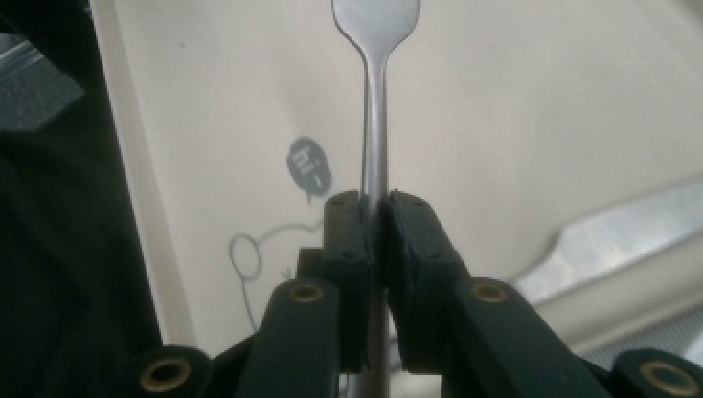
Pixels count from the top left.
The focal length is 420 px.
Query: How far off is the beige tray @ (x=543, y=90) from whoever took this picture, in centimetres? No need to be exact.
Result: around 19 cm
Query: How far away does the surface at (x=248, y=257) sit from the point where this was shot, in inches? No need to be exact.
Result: around 8 in
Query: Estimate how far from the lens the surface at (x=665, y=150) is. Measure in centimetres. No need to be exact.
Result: around 17 cm
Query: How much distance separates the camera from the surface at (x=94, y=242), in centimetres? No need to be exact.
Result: around 22 cm
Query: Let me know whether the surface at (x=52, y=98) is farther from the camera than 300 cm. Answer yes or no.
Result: no
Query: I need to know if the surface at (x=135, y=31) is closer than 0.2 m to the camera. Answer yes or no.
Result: no
